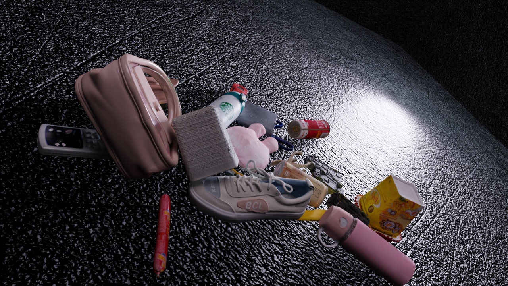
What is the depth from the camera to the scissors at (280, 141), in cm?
94.3
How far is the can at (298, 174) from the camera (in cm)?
79.2
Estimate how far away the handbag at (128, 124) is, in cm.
64.8
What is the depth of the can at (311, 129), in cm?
102.2
